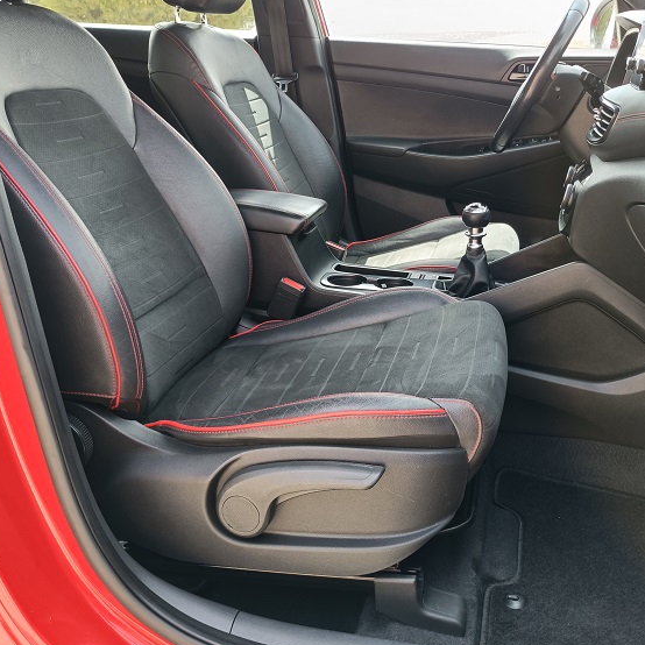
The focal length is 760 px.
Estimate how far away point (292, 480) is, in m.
0.820
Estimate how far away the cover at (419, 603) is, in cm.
94.2
